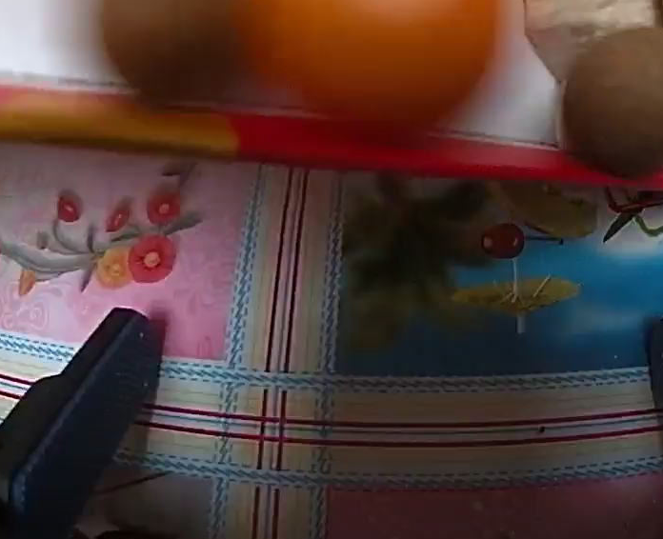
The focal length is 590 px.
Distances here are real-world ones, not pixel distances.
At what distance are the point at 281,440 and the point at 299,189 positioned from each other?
56 mm

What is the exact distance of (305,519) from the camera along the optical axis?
4.06 inches

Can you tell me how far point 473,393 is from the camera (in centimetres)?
11.0

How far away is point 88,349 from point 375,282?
5.9 cm

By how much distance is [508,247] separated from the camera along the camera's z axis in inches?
4.80

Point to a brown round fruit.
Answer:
[167, 11]

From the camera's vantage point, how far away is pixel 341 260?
12.5 cm

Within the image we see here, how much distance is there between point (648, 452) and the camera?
0.328 ft

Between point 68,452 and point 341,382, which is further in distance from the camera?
point 341,382

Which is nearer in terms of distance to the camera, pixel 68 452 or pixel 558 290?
pixel 68 452

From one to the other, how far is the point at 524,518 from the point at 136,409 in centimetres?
7.5

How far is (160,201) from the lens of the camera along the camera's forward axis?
0.445 feet

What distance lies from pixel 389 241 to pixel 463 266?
0.017m

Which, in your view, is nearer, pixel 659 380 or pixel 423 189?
pixel 659 380

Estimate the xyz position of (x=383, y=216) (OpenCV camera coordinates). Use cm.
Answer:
(1.1, -1.2, 12.8)

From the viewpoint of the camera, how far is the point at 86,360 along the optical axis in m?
0.097

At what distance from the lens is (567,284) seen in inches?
4.60

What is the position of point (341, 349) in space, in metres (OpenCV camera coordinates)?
(0.002, 0.016, 0.117)
